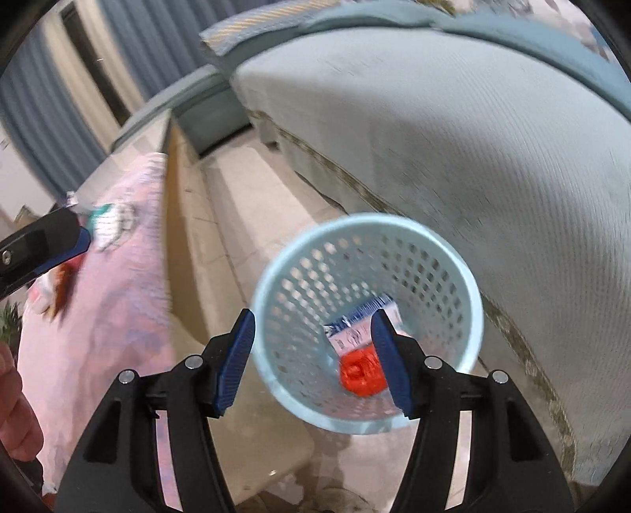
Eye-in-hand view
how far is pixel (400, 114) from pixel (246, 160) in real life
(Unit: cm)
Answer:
92.8
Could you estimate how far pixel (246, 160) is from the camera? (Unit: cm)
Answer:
101.7
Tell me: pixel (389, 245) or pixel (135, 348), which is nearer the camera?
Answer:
pixel (135, 348)
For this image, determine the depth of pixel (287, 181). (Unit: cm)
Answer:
83.3
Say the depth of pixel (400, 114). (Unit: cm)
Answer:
23.0
